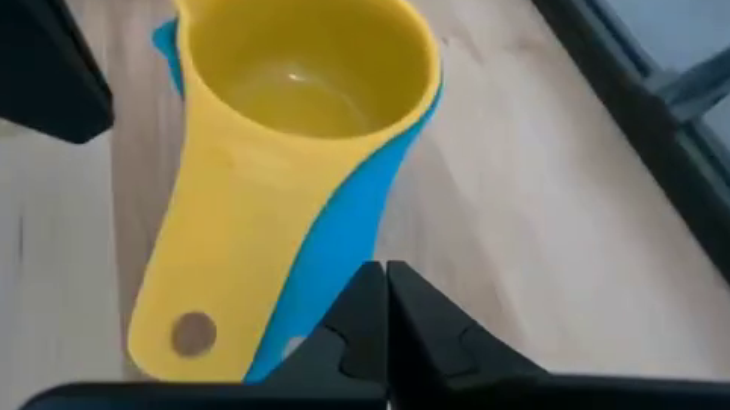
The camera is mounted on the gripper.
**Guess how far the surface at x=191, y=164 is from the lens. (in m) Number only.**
0.122

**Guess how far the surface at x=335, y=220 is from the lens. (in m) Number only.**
0.127

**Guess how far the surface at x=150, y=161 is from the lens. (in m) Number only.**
0.176

